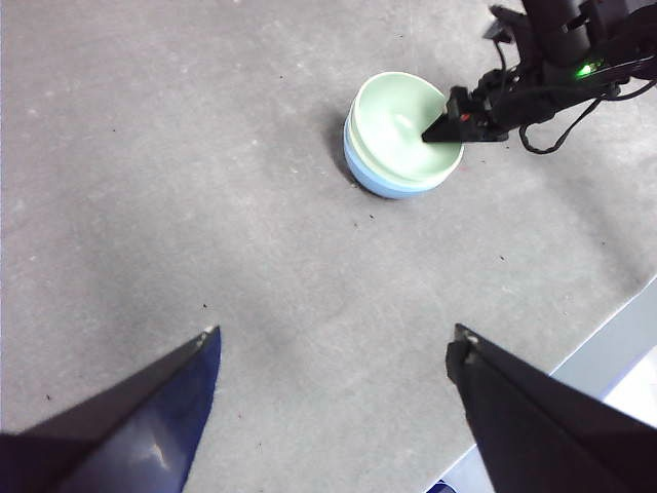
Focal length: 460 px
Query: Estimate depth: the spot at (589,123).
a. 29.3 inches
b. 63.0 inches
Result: a
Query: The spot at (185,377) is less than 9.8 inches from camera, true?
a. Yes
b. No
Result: a
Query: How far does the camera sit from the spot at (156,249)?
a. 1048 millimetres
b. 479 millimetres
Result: b
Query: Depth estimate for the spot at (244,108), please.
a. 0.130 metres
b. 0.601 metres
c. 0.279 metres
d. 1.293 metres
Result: b
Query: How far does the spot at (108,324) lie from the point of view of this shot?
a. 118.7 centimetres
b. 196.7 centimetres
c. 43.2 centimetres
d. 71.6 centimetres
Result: c
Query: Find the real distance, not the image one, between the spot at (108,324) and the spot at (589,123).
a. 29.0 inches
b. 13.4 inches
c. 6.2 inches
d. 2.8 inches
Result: a
